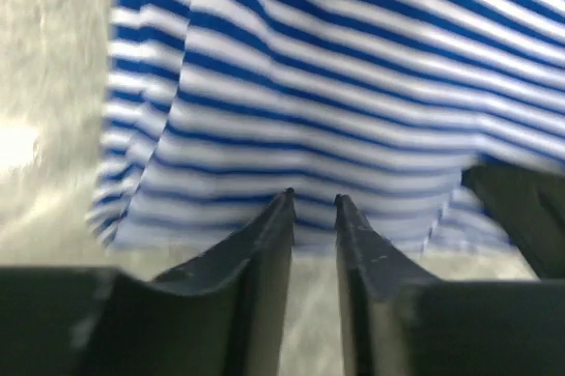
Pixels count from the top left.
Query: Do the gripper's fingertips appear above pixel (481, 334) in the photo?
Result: Yes.
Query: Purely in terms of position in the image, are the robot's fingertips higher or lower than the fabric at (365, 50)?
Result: The robot's fingertips are lower in the image.
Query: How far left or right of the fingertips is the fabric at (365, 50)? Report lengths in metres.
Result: It's 0.018 metres right.
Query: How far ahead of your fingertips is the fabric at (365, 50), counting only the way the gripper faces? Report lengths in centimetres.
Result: That'd be 4.0 centimetres.
